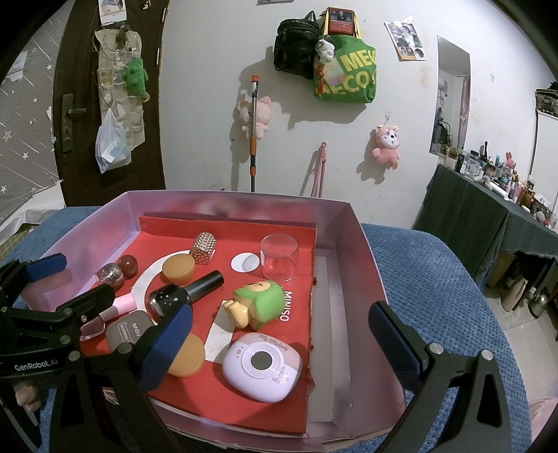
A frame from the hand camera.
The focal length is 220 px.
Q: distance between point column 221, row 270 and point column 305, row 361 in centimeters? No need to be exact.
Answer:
roughly 13 centimeters
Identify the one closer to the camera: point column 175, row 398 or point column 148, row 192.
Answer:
point column 175, row 398
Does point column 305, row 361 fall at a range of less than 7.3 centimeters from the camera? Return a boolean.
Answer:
false
